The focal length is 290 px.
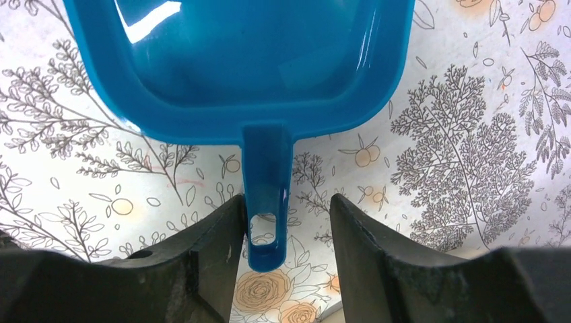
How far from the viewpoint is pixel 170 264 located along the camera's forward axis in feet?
0.199

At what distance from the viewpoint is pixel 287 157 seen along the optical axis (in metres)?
0.127

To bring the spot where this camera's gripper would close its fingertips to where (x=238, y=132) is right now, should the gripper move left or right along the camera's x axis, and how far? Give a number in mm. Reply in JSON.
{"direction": "left", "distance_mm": 20}

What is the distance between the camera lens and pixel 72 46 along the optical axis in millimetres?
105

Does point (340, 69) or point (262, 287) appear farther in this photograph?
point (262, 287)

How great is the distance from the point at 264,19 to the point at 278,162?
5.9 centimetres

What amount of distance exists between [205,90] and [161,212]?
2.51 inches

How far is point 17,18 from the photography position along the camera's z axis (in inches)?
3.88

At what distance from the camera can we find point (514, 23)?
0.148 metres

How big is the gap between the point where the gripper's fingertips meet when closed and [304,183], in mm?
14

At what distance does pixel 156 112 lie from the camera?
0.117m

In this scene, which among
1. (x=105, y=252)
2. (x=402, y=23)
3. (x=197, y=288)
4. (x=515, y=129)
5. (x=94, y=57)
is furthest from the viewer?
(x=515, y=129)

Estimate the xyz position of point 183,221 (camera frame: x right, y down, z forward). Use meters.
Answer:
(-0.053, 0.029, 0.148)

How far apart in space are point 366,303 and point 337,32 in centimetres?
10.8

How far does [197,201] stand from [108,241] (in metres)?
0.047

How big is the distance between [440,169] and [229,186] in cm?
12.8

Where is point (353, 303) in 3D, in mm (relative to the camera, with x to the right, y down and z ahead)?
(21, 45, 94)

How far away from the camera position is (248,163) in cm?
12.4

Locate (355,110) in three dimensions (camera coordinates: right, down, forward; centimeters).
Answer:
(3.1, -2.5, 13.5)

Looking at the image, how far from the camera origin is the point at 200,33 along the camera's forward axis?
0.377 ft

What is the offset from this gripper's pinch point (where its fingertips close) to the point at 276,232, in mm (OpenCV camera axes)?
(-5, 17, 2)

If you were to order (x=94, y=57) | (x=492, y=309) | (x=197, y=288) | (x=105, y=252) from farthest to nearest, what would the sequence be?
(x=105, y=252)
(x=94, y=57)
(x=197, y=288)
(x=492, y=309)

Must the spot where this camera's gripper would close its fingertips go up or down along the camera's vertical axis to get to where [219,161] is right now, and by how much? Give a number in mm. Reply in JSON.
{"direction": "up", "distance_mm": 20}

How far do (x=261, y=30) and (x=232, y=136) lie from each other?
0.046 m

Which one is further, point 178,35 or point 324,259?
point 324,259

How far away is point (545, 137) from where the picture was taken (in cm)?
19.0

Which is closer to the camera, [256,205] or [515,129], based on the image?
[256,205]
